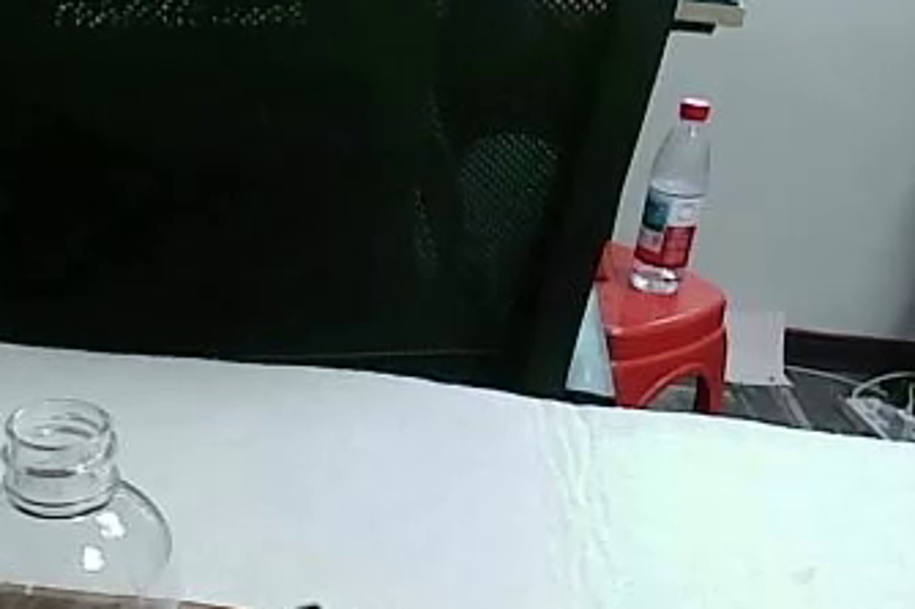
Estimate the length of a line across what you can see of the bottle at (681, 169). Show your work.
Physical size ≈ 21.4 cm
Edge pixels: (654, 290), (697, 98)
Size in pixels = √((697 - 654)² + (290 - 98)²) = 197 px
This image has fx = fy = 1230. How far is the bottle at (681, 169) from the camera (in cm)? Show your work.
Distance = focal length · physical size / size in pixels = 1230 · 21.4 / 197 = 133.6 cm
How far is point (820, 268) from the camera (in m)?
2.16
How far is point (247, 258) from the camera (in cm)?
61.5
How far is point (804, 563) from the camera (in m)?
0.39
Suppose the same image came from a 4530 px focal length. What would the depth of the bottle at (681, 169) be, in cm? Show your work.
Distance = focal length · physical size / size in pixels = 4530 · 21.4 / 197 = 492.1 cm
